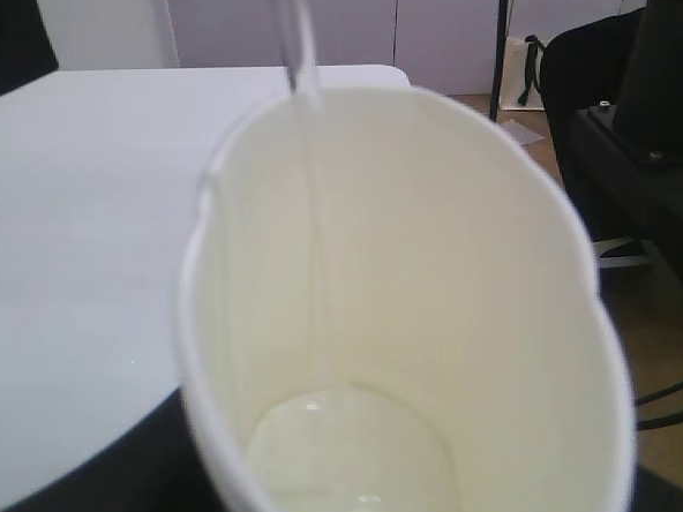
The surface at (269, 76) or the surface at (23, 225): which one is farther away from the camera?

surface at (269, 76)

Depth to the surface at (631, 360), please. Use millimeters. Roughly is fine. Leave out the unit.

1179

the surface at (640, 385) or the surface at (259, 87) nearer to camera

surface at (259, 87)

